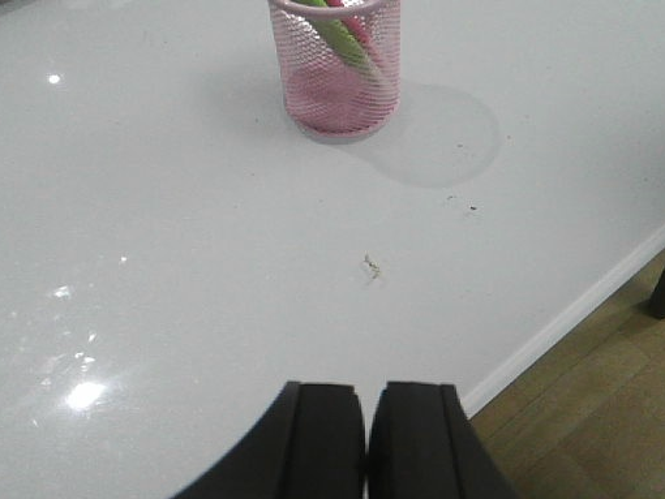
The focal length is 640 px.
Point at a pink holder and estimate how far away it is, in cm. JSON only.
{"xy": [338, 51], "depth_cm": 36.8}
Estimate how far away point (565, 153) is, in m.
0.415
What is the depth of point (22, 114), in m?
0.445
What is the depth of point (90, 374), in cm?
34.3
